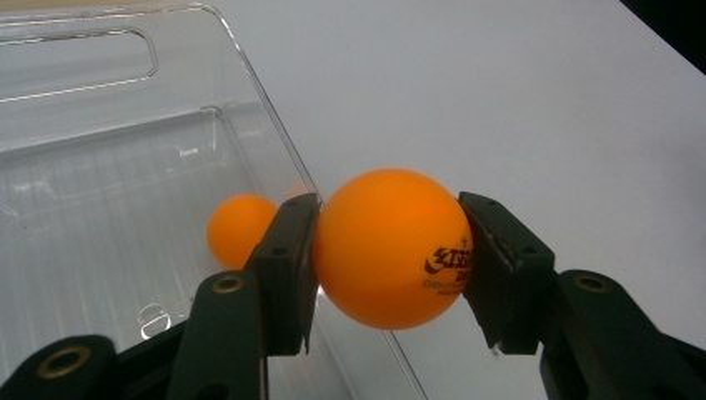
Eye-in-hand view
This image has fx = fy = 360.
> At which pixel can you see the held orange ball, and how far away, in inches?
(388,249), 2.7 inches
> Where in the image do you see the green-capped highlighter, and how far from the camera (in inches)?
The camera can't see the green-capped highlighter from here.
